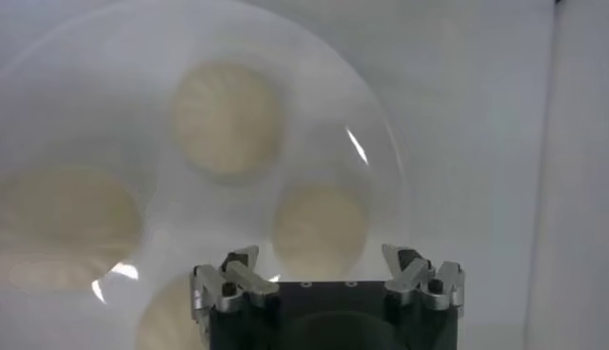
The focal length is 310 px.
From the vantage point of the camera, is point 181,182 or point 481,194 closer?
point 181,182

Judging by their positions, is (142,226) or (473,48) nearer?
(142,226)

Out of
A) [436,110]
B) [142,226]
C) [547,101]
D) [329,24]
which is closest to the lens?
[142,226]

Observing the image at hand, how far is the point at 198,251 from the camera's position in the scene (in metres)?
0.238

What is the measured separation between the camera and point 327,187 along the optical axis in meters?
0.268

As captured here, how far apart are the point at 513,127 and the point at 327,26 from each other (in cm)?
22.9

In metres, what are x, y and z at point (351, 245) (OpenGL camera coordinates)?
(0.039, -0.057, -0.276)

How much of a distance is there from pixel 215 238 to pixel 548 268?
0.358 m

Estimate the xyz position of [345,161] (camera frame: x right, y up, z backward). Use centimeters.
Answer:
(3.4, 1.7, -27.2)

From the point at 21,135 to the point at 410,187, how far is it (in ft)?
0.984

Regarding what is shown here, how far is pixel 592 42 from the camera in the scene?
326 millimetres

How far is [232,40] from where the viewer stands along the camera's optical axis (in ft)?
0.773

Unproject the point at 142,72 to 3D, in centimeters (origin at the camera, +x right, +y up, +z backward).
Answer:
(-11.7, 7.7, -22.1)

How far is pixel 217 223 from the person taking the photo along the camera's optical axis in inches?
9.53

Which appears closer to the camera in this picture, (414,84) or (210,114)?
(210,114)

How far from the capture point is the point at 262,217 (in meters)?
0.253

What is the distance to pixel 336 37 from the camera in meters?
0.273

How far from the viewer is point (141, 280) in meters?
0.226

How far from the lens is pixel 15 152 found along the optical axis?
0.650ft

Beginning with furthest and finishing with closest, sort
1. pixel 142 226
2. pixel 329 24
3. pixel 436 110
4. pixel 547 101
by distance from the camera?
pixel 547 101 → pixel 436 110 → pixel 329 24 → pixel 142 226

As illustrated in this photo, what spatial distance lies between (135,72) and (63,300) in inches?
6.46

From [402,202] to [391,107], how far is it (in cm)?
8.8

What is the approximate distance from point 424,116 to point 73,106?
28.7cm
